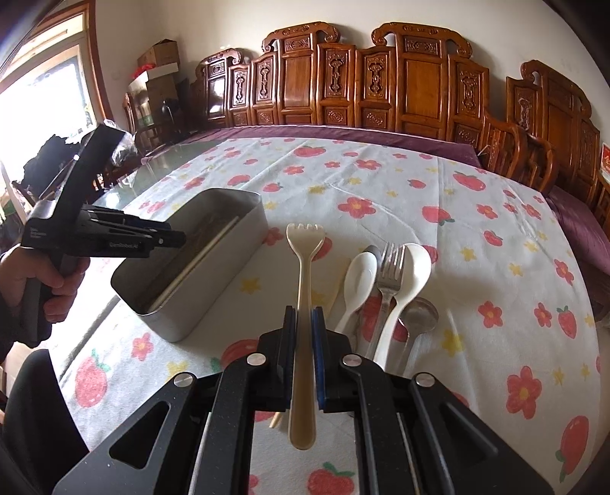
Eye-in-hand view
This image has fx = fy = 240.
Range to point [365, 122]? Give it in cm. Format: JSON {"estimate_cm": 106.2}
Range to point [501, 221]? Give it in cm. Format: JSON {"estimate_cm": 29.3}
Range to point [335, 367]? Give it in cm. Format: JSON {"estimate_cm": 8.1}
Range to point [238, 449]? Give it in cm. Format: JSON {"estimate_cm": 4.2}
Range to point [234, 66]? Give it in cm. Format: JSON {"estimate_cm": 120.3}
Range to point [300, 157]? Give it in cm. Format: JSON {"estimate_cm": 51.9}
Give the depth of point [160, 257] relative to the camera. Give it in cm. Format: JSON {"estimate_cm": 28.7}
